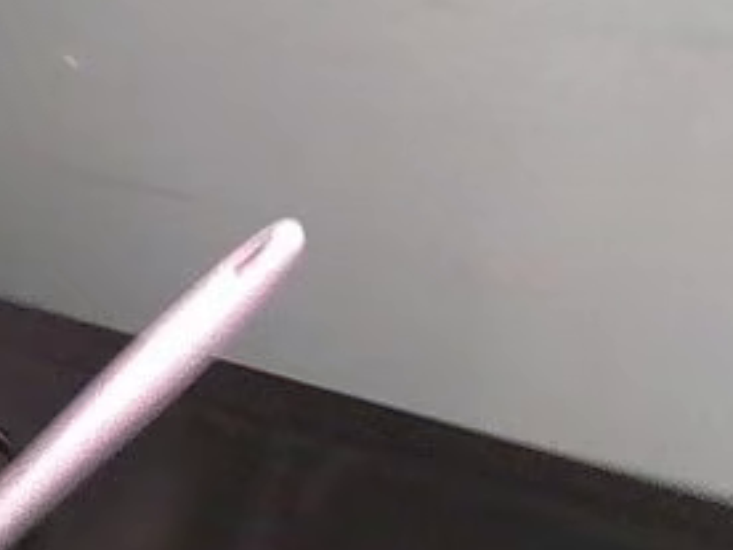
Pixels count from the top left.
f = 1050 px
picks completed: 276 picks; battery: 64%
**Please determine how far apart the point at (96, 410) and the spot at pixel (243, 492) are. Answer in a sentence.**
The distance of the point at (96, 410) from the spot at pixel (243, 492) is about 8.6 in.

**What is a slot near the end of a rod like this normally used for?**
Hanging it up or threading something through

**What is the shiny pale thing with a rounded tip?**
A slender rod with a slot

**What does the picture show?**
A shiny, pale pinkish rod with a rounded tip and a small slot near its end reaches in front of a plain grey surface with a dark area below.

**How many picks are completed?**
276 picks

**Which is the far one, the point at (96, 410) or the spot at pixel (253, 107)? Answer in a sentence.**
Of the pair the point at (96, 410) and the spot at pixel (253, 107), the one farther out is the spot at pixel (253, 107).

